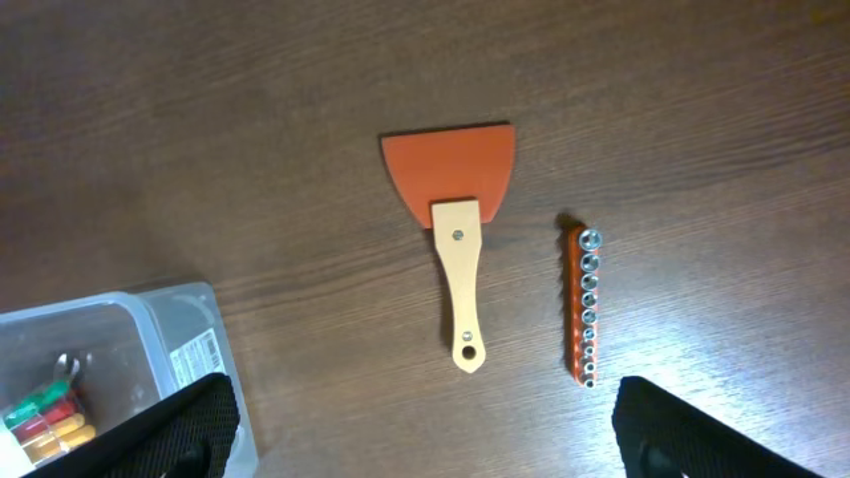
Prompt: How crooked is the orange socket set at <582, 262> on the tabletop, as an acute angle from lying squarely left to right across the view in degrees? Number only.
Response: 89

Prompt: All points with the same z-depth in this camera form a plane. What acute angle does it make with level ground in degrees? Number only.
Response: 5

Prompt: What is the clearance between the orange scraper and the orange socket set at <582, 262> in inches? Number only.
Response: 2.0

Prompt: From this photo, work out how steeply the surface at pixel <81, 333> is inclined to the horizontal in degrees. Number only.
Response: 0

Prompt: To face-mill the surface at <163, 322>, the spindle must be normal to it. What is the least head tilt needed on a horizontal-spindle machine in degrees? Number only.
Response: 9

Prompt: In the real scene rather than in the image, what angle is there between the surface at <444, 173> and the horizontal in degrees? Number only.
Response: 5

